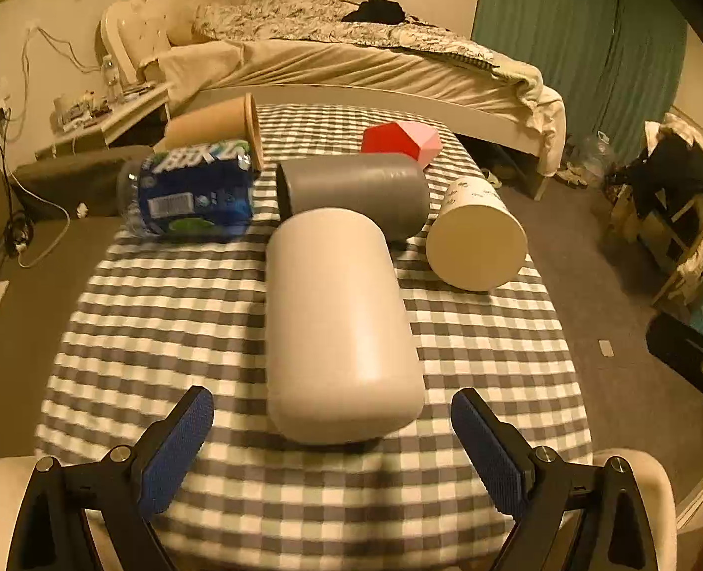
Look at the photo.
Query: From this vantage point, how far off is the grey cup at pixel x=358, y=194?
(1) 10.5 cm
(2) 18.7 cm
Result: 2
Query: distance from camera to the checked tablecloth at pixel x=155, y=323?
(1) 31.5 cm
(2) 57.8 cm
(3) 17.2 cm
Result: 3
Query: Which one is less deep in the scene, the cream cup at pixel x=477, y=236 or the point at x=363, y=74?
(1) the point at x=363, y=74
(2) the cream cup at pixel x=477, y=236
Result: 2
Query: Of the two, the point at x=591, y=246 and the point at x=427, y=413, which one is farther back?
(1) the point at x=427, y=413
(2) the point at x=591, y=246
Result: 2
Query: how far is it the point at x=591, y=246 to the cream cup at pixel x=477, y=236
(1) 304.2 cm
(2) 159.2 cm
Result: 2
Query: Which one's nearer, the point at x=390, y=267 or the point at x=557, y=220?
(1) the point at x=390, y=267
(2) the point at x=557, y=220
Result: 1
Query: What's the camera depth reading for the point at x=203, y=529?
(1) 15.7 cm
(2) 10.1 cm
Result: 2
Query: From this vantage point, how far off is the point at x=151, y=208?
(1) 18.7 cm
(2) 13.3 cm
Result: 1
